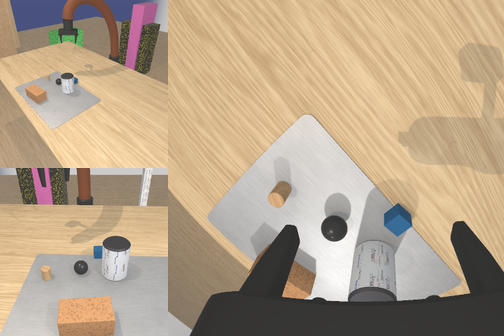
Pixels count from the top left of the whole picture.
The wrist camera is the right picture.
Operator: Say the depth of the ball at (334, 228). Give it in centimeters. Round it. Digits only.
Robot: 36
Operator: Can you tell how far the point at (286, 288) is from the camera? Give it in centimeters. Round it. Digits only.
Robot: 42
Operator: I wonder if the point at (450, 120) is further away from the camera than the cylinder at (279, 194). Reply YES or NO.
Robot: NO
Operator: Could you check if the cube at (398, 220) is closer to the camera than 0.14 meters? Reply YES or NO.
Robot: NO
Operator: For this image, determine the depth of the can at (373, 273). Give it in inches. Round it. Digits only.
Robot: 13
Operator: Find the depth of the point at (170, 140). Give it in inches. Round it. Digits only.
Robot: 16
